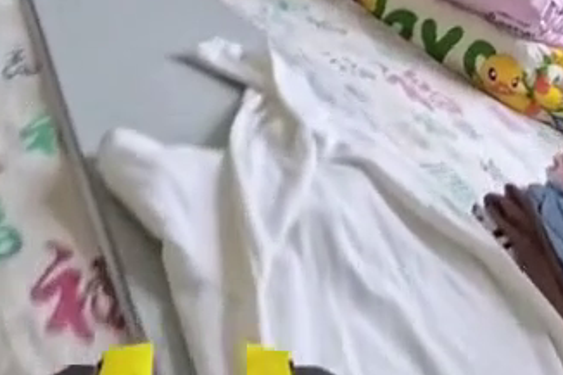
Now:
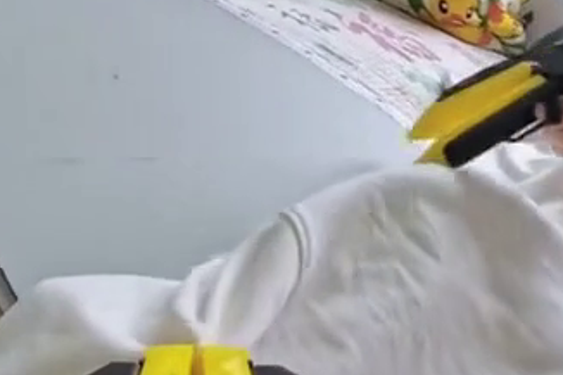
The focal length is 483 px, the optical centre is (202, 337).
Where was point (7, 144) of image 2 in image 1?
[103, 106]
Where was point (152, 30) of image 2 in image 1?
[219, 58]
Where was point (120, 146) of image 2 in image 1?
[167, 119]
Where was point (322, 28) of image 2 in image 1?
[360, 75]
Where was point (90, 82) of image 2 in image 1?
[163, 83]
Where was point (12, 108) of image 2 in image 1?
[112, 88]
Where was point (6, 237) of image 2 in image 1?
[90, 147]
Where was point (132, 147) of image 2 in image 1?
[174, 121]
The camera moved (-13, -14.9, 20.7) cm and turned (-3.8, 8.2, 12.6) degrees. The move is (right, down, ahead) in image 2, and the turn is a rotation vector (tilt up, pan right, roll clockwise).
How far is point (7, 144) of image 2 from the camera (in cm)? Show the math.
In image 1: (103, 106)
Lens distortion: too large to triangulate
Estimated depth ~ 33.2 cm
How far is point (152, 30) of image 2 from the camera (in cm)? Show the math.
In image 1: (219, 58)
Lens distortion: too large to triangulate
Estimated depth ~ 52.3 cm
